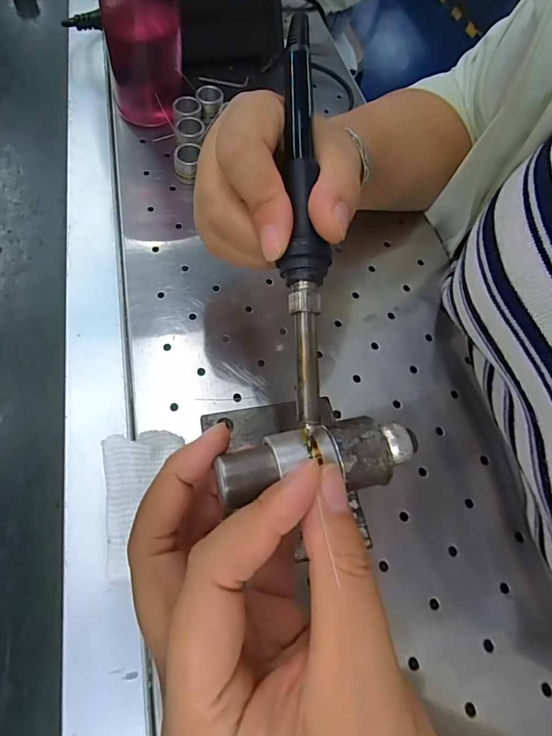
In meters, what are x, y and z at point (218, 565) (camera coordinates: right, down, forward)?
(-0.020, 0.056, 0.140)

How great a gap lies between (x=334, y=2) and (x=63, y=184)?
2.508 ft

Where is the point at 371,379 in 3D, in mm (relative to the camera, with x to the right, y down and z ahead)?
(58, 2, 294)

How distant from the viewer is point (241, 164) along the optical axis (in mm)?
152

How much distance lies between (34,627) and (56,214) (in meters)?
0.261

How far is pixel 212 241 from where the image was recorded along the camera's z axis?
185 millimetres

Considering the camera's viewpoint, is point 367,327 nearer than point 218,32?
Yes

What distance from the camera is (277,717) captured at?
0.138 meters

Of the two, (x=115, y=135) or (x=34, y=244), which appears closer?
(x=34, y=244)

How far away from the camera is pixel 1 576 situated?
0.227 m

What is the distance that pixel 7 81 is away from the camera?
34.0 cm

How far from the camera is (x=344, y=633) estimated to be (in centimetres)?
14.2

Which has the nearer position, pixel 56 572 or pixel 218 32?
pixel 56 572

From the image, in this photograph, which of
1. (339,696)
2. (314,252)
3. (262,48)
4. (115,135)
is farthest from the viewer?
(262,48)

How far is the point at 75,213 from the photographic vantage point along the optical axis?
0.289 m

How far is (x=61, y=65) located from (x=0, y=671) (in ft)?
1.699

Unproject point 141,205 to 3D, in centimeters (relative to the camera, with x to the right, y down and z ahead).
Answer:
(-10.8, -13.1, 30.5)

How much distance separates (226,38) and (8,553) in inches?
17.48

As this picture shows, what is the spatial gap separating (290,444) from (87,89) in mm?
393

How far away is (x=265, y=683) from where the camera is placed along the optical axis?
0.473ft

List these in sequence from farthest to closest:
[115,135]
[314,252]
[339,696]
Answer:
[115,135] > [314,252] > [339,696]

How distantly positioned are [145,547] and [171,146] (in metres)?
0.306

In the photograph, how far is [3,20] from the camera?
1.213ft
